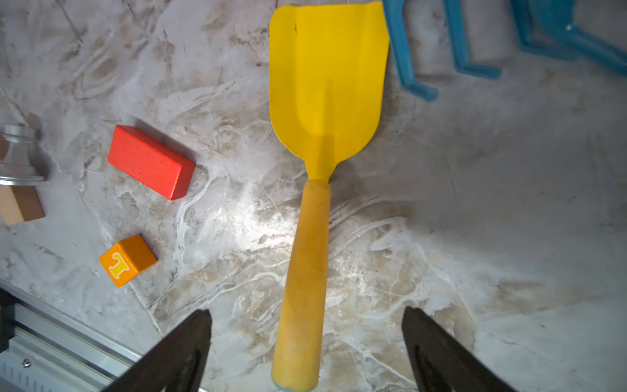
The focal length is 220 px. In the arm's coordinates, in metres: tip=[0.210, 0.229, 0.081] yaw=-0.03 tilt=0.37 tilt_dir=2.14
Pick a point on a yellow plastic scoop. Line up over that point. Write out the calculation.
Yellow plastic scoop: at (329, 42)
Spot straight below the gripper: (318, 293)
Error right in the image ≈ -0.003 m
Error up in the image ≈ 0.129 m
Image right, in the arm's axes = (cos(yaw), sin(yaw)) = (cos(-0.03), sin(-0.03)) = (1.000, -0.030)
Image up, in the arm's axes = (-sin(yaw), cos(yaw)) = (0.030, 1.000)
Move = error right · image right + error up · image up = -0.003 · (1.000, -0.030) + 0.129 · (0.030, 1.000) = (0.001, 0.129) m
Goal = tip + move = (0.210, 0.229) + (0.001, 0.129) = (0.211, 0.358) m
Distance to move = √(0.001² + 0.129²) = 0.129 m
Lined up before the move (within 0.02 m)? 0.129 ≥ 0.02, so no
